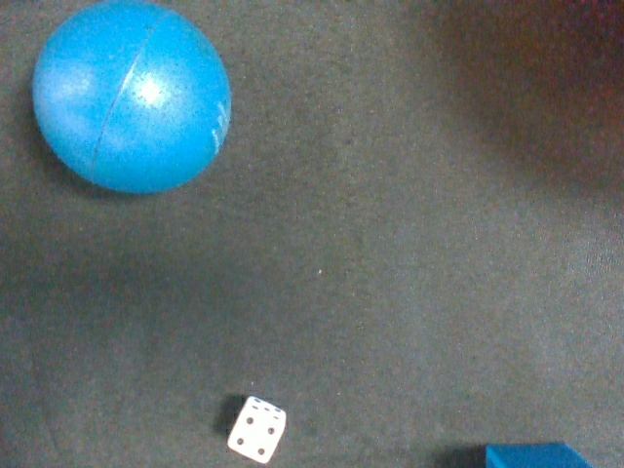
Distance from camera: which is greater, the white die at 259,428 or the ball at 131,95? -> the white die
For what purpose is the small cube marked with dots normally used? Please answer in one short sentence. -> It is a die, which is normally rolled to produce a random number in games.
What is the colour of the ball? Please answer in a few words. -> Bright blue.
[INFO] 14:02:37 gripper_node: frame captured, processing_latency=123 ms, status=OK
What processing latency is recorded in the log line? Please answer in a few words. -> 123 ms.
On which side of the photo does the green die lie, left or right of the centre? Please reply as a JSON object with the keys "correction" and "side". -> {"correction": "The die is white, not green.", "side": "left"}
